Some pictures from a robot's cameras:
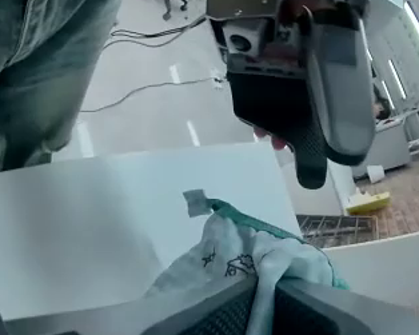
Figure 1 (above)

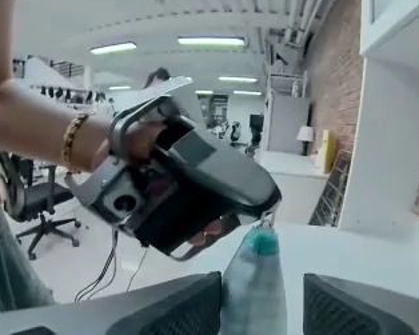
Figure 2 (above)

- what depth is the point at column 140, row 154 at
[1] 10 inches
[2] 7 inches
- [2]
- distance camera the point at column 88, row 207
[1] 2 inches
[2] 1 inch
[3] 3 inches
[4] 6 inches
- [4]
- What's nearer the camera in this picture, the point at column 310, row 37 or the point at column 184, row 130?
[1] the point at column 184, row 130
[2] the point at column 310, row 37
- [1]
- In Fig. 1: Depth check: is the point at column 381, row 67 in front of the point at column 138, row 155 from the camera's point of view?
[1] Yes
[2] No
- [2]
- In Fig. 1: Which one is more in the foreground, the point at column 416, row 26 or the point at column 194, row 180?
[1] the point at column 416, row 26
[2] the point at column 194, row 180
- [2]
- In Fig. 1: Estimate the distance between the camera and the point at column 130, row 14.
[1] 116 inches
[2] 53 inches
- [2]
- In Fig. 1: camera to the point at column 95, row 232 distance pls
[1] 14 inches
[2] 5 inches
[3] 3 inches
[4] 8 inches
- [4]
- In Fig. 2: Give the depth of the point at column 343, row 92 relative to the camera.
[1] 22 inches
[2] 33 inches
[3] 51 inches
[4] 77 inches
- [3]
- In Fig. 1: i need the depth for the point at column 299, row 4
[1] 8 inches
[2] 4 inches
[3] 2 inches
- [2]
